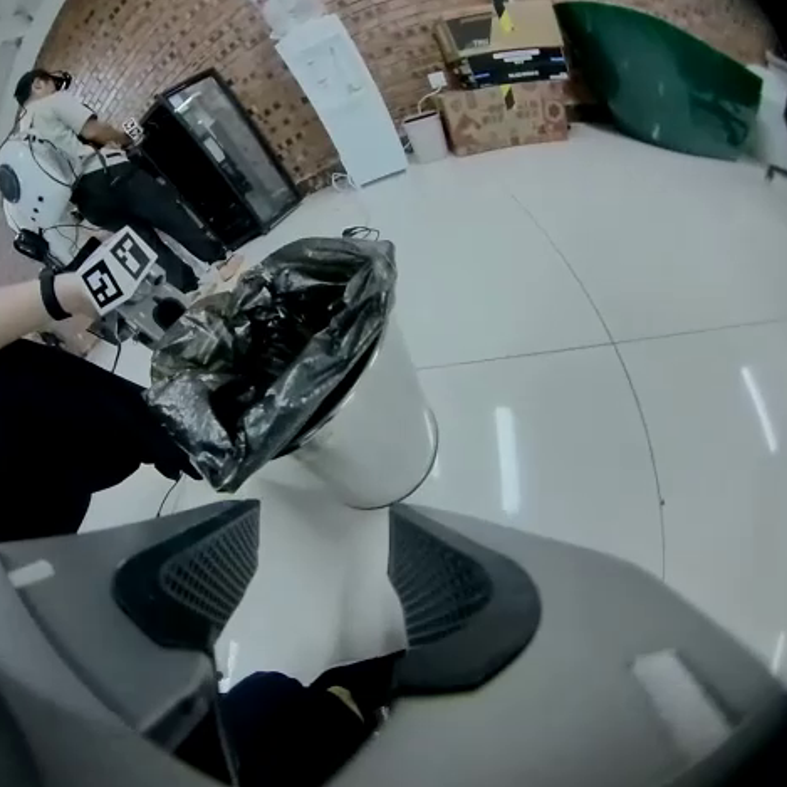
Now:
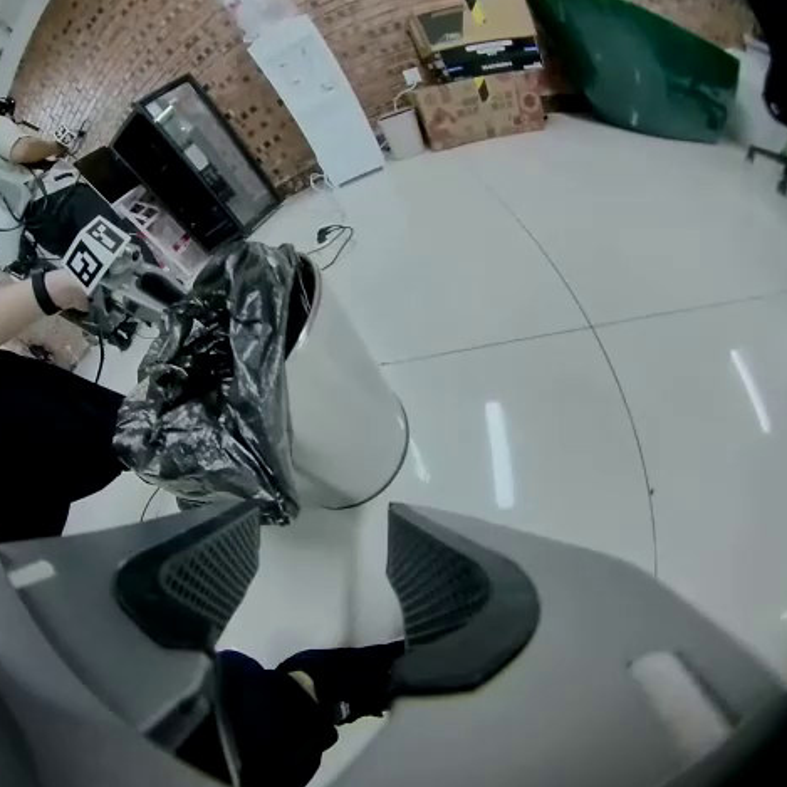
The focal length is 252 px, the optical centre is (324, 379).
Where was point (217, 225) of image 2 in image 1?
[236, 220]
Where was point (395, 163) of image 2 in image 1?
[418, 166]
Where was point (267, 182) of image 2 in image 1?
[288, 179]
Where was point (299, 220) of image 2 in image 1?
[321, 219]
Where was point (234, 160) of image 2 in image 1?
[255, 156]
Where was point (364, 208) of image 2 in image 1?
[388, 211]
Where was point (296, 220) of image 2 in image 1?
[317, 219]
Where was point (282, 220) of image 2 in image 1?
[303, 218]
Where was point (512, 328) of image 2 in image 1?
[536, 340]
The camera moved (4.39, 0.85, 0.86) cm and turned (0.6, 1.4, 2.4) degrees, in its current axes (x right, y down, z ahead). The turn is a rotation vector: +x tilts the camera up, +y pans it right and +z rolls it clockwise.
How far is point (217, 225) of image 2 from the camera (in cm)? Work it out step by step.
In image 1: (236, 220)
Lens distortion: too large to triangulate
Depth by eye: about 145.2 cm
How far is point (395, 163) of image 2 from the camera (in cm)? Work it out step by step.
In image 1: (418, 166)
Lens distortion: too large to triangulate
Depth by eye: about 106.7 cm
